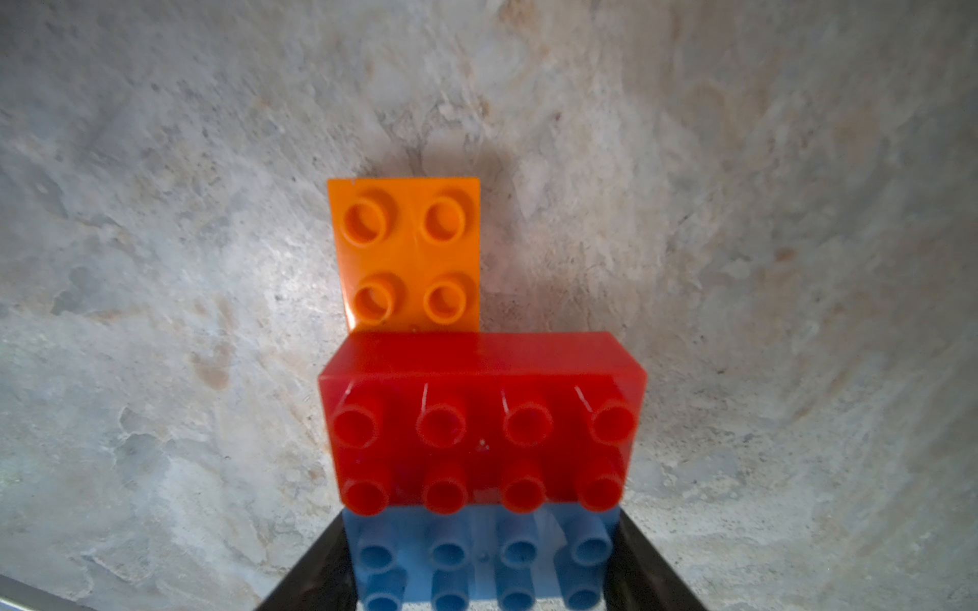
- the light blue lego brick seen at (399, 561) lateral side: left
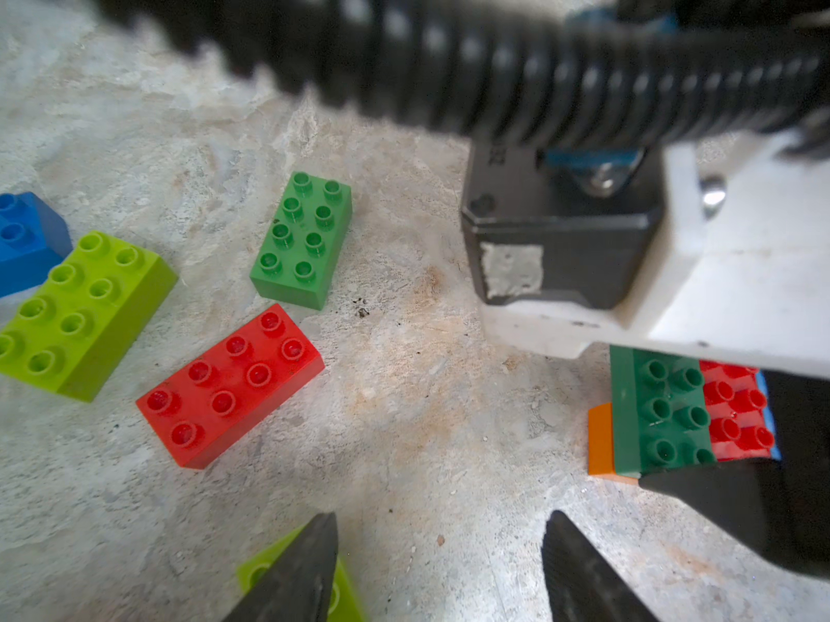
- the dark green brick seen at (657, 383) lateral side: right
